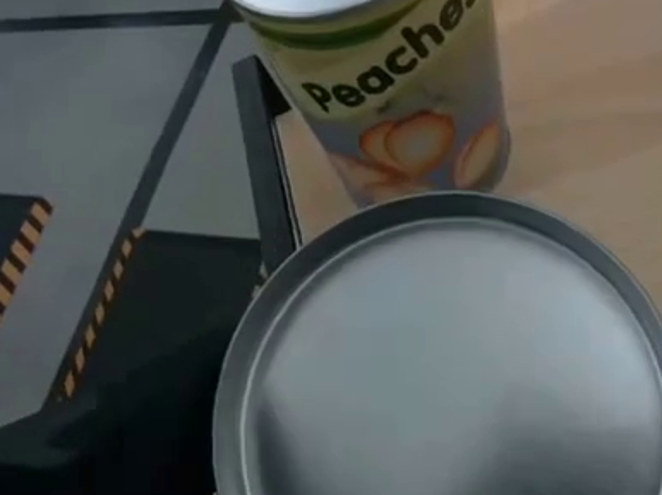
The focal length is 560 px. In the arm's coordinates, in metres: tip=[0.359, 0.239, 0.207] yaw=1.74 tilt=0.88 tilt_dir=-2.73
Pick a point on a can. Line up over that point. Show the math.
Can: at (366, 12)
Going straight down, the gripper lands at: (453, 353)
Gap right in the picture: about -0.010 m
Gap up in the picture: about 0.068 m
Picture right, in the arm's axes = (cos(yaw), sin(yaw)) = (cos(1.74), sin(1.74)) = (-0.168, 0.986)
Picture up, in the arm's axes = (-sin(yaw), cos(yaw)) = (-0.986, -0.168)
Move = gap right * picture right + gap up * picture up = -0.010 * (-0.168, 0.986) + 0.068 * (-0.986, -0.168) = (-0.065, -0.021) m
Target = tip + move = (0.359, 0.239) + (-0.065, -0.021) = (0.294, 0.218) m
Length of the move = sqrt((-0.065)^2 + (-0.021)^2) = 0.068 m
Already lined up (within 0.02 m)? 0.068 >= 0.02, so no
